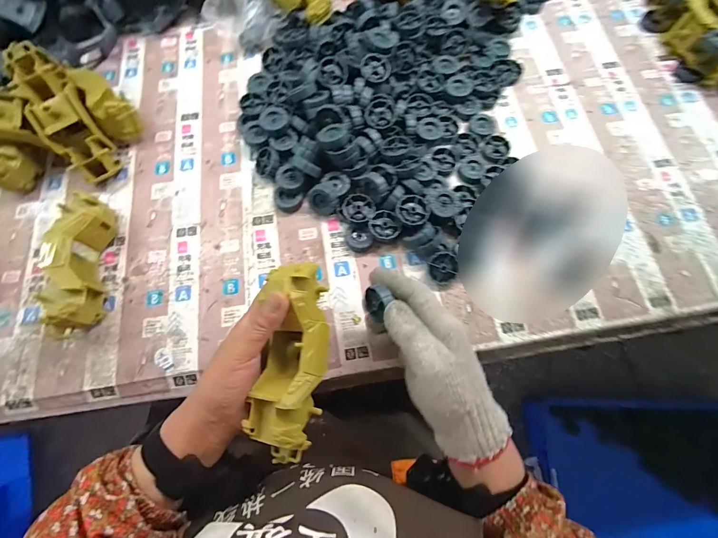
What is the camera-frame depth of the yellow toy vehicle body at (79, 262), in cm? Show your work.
Edge pixels: (85, 193), (61, 337)
Real size across the line of sight ≈ 17.4 cm
Size in pixels = √((85 - 61)² + (337 - 193)²) = 146 px
Focal length ≈ 340 px
Depth = focal length · real size / size in pixels = 340 · 17.4 / 146 = 40.5 cm
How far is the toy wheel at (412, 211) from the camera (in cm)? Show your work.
Edge pixels: (394, 211), (429, 211)
Real size across the line of sight ≈ 4.4 cm
Size in pixels = 429 - 394 = 35 px
Depth = focal length · real size / size in pixels = 340 · 4.4 / 35 = 42.7 cm
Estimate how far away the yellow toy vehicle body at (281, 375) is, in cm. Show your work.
Edge pixels: (299, 263), (276, 464)
Real size across the line of sight ≈ 18.6 cm
Size in pixels = √((299 - 276)² + (464 - 263)²) = 202 px
Depth = focal length · real size / size in pixels = 340 · 18.6 / 202 = 31.3 cm
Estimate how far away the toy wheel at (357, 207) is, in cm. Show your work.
Edge pixels: (339, 208), (376, 208)
Real size across the line of sight ≈ 4.8 cm
Size in pixels = 376 - 339 = 37 px
Depth = focal length · real size / size in pixels = 340 · 4.8 / 37 = 44.1 cm
